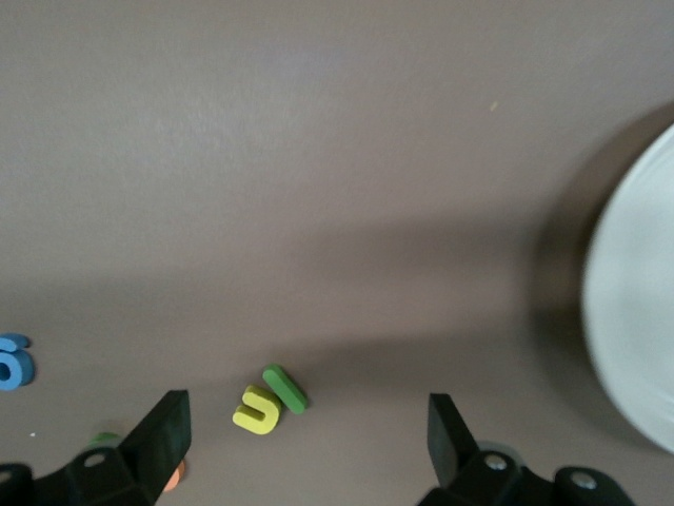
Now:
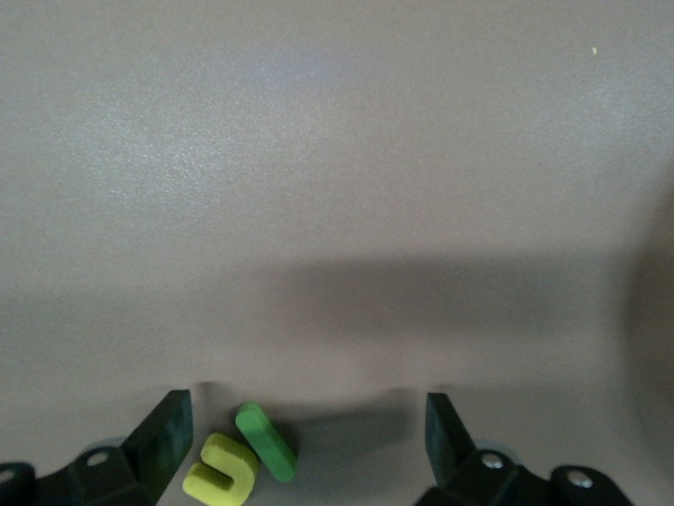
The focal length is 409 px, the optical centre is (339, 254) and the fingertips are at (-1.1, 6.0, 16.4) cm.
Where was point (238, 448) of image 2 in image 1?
[266, 394]
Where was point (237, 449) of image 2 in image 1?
[265, 394]
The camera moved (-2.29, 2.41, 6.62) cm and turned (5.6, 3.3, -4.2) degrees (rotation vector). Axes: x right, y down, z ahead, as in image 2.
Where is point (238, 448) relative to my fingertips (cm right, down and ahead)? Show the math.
Same point in image 1: (266, 394)
Lens distortion: small
With the camera's turn undone = (266, 394) rotated by (-5.6, -3.3, 4.2) degrees = (226, 436)
Shift in x = 226 - 238 = -12 px
Pixels from centre = 226 - 339 = -113 px
Depth = (focal length * move right - pixels from centre * move ahead) / shift = (409 * (-2.29) - (-113) * 6.62) / (-12) = (-936.61 - (-748.06)) / (-12) = -188.55 / (-12) = 15.7 cm
Right of the camera = (x - centre x) * depth / focal length = (238 - 339) * 15.7 / 409 = -3.9 cm
Down from the camera = (y - centre y) * depth / focal length = (448 - 254) * 15.7 / 409 = 7.4 cm
Offset = (right, down, depth) - fingertips = (-3.9, 7.4, 15.7) - (-1.1, 6.0, 16.4) = (-2.8, 1.4, -0.7) cm
Between the fingers? maybe
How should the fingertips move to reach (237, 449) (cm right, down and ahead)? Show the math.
Same point in image 1: (265, 394)
Lens distortion: small
With the camera's turn undone = (265, 394) rotated by (-5.6, -3.3, 4.2) degrees = (225, 435)
Shift in y = 435 - 449 = -14 px
Pixels from centre = 435 - 254 = 181 px
Depth = (focal length * move down - pixels from centre * move ahead) / shift = (409 * 2.41 - 181 * 6.62) / (-14) = (985.69 - 1198.22) / (-14) = -212.53 / (-14) = 15.2 cm
Right of the camera = (x - centre x) * depth / focal length = (237 - 339) * 15.2 / 409 = -3.8 cm
Down from the camera = (y - centre y) * depth / focal length = (449 - 254) * 15.2 / 409 = 7.2 cm
Offset = (right, down, depth) - fingertips = (-3.8, 7.2, 15.2) - (-1.1, 6.0, 16.4) = (-2.7, 1.2, -1.2) cm
Between the fingers? maybe
